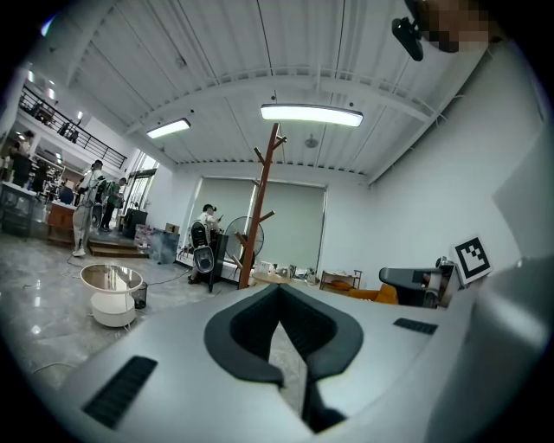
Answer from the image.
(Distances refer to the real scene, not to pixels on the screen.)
Give me the direct distance from pixel (277, 174) to pixel (376, 270). Reply in plain English.
=> The direct distance between pixel (277, 174) and pixel (376, 270) works out to 2.97m.
Give me the direct distance from pixel (184, 278) to pixel (383, 149). Reply in plain English.
=> The direct distance between pixel (184, 278) and pixel (383, 149) works out to 4.48m.
Give me the direct distance from pixel (385, 208) to pixel (287, 266). Reply in plain English.
=> The direct distance between pixel (385, 208) and pixel (287, 266) works out to 2.37m.
Pixel (385, 208) and pixel (277, 174): which of them is farther from the lens? Reply in plain English.
=> Checking pixel (385, 208) against pixel (277, 174), the farther from the camera turns out to be pixel (277, 174).
How far is pixel (273, 183) from where the picture was taken? Reply in plain English.
=> The camera is separated from pixel (273, 183) by 3.18m.
Estimate the camera's range to pixel (383, 149). Reply in plain English.
=> Measured from the camera, pixel (383, 149) is 1.75m away.
